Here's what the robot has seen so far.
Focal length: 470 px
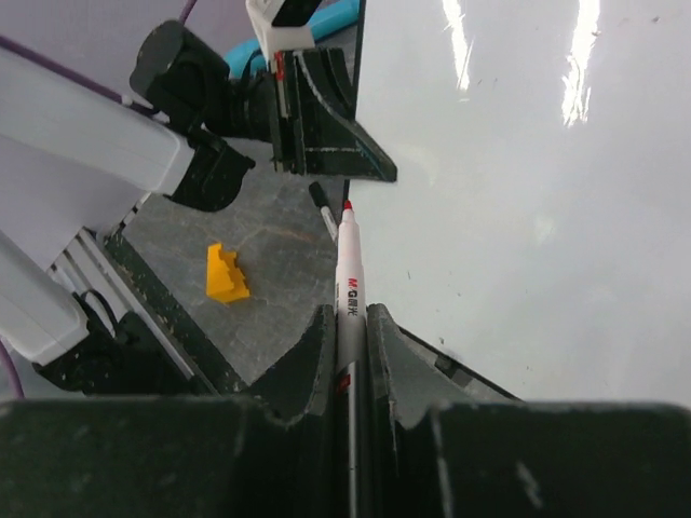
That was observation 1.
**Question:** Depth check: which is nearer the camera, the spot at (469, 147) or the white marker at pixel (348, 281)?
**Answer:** white marker at pixel (348, 281)

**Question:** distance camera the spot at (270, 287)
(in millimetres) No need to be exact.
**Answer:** 543

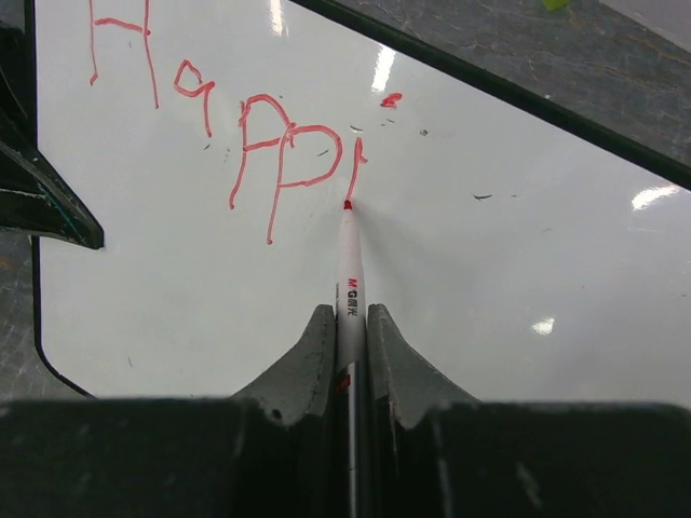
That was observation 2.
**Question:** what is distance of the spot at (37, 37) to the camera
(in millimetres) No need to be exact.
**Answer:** 219

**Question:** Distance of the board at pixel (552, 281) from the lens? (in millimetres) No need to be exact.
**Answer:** 170

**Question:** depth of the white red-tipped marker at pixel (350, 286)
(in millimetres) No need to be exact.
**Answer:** 148

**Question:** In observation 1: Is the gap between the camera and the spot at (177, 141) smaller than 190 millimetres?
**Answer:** No

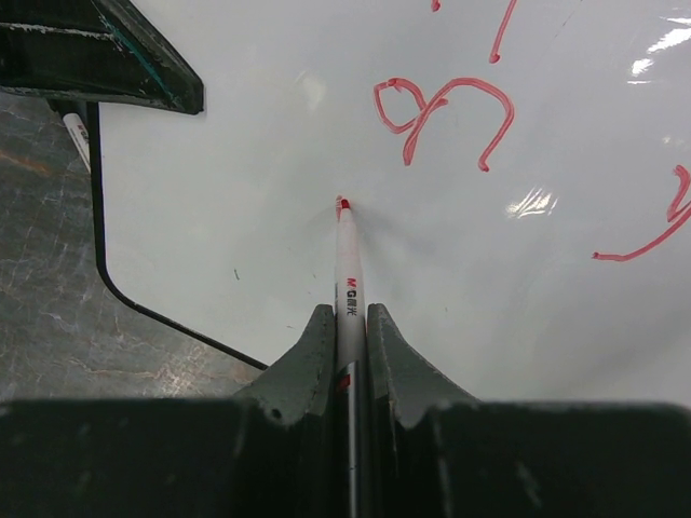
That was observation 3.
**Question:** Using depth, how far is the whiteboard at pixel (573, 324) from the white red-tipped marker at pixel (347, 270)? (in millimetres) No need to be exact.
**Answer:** 98

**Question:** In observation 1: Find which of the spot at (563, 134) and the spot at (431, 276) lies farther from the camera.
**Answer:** spot at (431, 276)

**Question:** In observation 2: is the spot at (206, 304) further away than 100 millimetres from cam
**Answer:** Yes

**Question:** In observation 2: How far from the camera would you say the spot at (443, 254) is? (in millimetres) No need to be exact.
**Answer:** 182

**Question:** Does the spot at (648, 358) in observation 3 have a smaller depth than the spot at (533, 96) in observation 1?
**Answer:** Yes

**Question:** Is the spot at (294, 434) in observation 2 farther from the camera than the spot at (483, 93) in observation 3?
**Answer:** No

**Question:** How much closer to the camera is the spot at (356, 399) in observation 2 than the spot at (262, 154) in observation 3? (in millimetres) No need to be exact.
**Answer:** 87

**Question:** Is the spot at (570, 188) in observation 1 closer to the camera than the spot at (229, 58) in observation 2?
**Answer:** No

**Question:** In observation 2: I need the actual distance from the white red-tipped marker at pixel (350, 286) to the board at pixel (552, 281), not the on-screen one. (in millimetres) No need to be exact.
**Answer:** 78

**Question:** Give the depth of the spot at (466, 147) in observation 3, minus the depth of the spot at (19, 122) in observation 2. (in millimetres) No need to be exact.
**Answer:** -85

